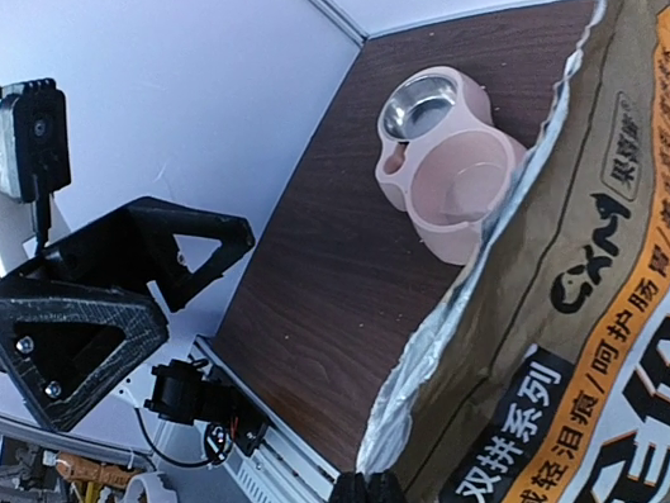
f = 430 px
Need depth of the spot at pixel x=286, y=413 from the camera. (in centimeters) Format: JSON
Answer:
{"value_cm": 55.0}
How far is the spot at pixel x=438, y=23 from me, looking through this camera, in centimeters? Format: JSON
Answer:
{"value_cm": 69.0}
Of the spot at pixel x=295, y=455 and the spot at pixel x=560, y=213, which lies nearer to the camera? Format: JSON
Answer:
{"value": "spot at pixel x=560, y=213"}
